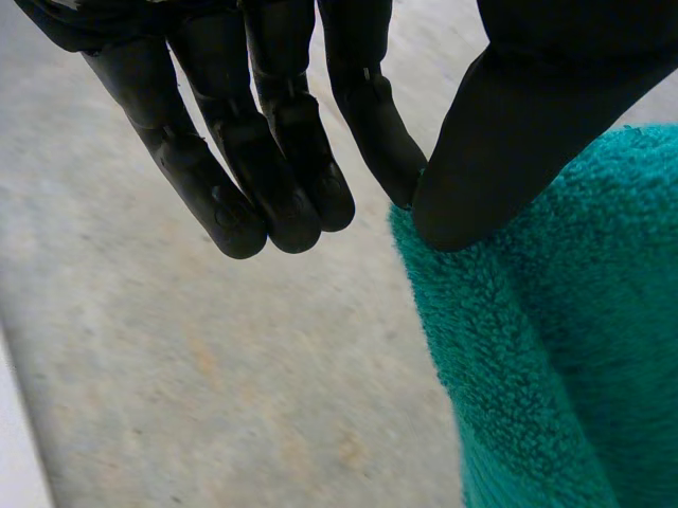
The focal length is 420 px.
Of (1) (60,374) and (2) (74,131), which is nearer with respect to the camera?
(1) (60,374)

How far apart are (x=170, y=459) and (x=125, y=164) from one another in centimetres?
43.1

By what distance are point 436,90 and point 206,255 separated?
0.423 m

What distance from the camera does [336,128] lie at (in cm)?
62.1

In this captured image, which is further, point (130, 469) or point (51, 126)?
point (51, 126)

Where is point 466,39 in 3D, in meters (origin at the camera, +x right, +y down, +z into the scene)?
(0.203, -0.349, 0.661)

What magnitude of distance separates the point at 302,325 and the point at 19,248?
0.439 meters

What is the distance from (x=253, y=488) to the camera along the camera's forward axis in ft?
1.509

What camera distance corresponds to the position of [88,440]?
0.497m

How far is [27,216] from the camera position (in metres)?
0.619

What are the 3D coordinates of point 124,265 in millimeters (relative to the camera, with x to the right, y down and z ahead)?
(-301, 11, 578)

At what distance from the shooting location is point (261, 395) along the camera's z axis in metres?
0.495

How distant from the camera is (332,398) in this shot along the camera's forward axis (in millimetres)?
482

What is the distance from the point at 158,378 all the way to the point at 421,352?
0.326 m

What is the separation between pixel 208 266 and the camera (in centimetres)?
56.6

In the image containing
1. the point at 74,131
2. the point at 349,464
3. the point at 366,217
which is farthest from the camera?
the point at 74,131

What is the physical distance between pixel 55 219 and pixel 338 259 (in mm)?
431

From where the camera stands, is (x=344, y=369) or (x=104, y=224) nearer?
(x=344, y=369)

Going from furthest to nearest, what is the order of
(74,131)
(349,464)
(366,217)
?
(74,131) > (366,217) > (349,464)

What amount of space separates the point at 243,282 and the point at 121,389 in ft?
0.656

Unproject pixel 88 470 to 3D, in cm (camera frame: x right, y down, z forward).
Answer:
(-29.6, 25.1, 48.5)

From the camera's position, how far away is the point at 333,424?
0.471m

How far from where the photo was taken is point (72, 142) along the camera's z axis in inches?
26.02
